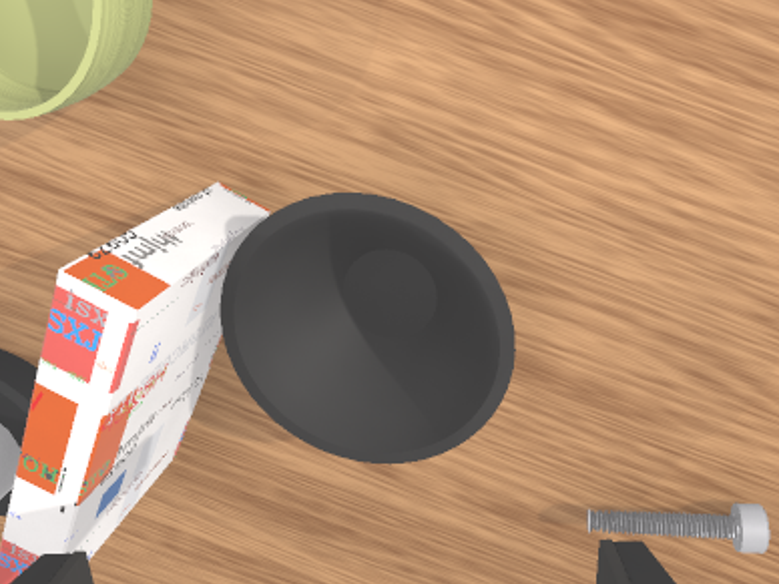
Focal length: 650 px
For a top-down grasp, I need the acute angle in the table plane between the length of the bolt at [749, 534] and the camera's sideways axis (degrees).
7
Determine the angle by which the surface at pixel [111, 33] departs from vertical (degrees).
3
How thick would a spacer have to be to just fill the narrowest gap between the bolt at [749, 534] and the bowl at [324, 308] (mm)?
80
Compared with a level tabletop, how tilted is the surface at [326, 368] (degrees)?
54
